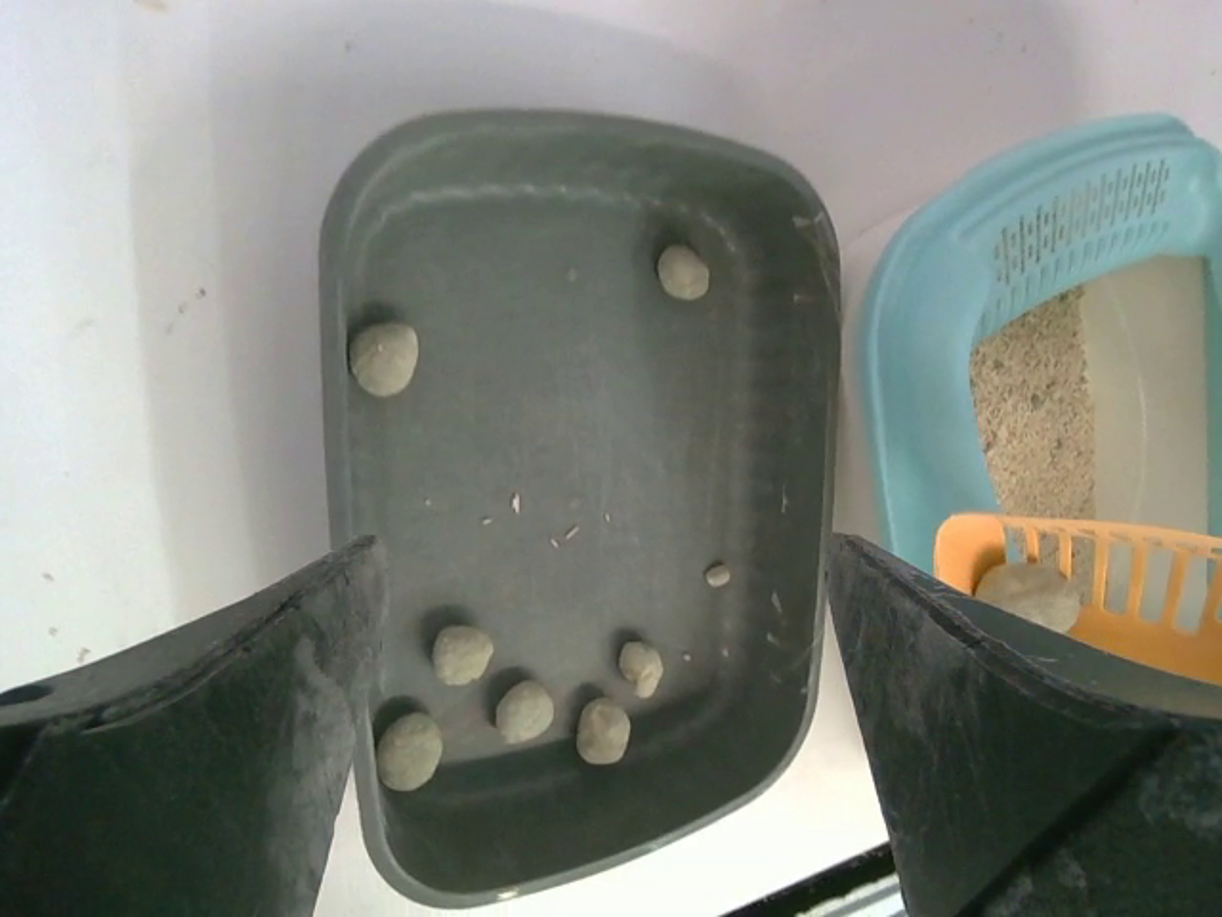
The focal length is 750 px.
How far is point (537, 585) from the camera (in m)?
0.40
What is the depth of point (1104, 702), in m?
0.07
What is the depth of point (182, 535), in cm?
31.4
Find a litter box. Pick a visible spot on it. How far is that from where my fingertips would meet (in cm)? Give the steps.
Where the fingertips would meet: pixel (605, 552), depth ≈ 14.9 cm
Litter box: pixel (600, 438), depth ≈ 40.1 cm
Ahead = object depth - fingertip depth = 40.1 - 14.9 = 25.2 cm
Right of the fingertips ≈ -0.7 cm
Down from the fingertips ≈ -3.0 cm
Total distance = √(ahead² + right² + down²) = √(25.2² + (-0.7)² + (-3.0)²) = 25.4 cm
